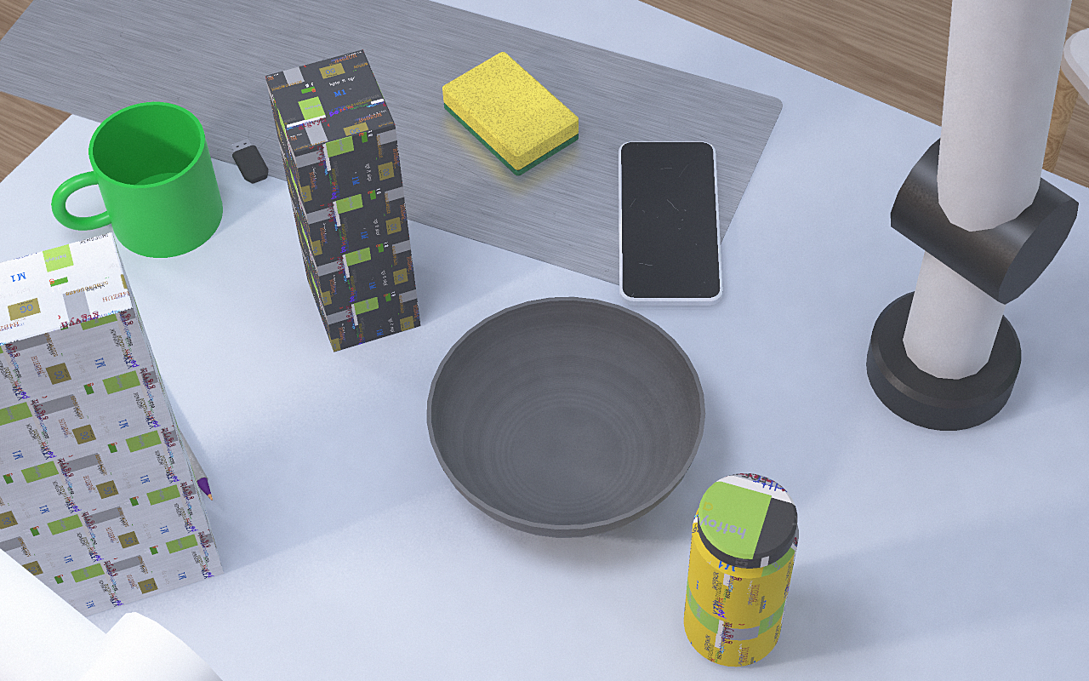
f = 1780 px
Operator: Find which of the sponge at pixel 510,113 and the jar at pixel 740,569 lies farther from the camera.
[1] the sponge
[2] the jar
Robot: [1] the sponge
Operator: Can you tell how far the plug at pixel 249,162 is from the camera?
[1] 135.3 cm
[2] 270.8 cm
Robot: [1] 135.3 cm
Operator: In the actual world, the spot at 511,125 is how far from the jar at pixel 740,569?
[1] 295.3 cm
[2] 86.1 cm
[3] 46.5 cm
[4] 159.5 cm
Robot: [3] 46.5 cm
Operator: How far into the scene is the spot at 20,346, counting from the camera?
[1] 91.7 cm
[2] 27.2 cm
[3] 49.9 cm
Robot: [1] 91.7 cm
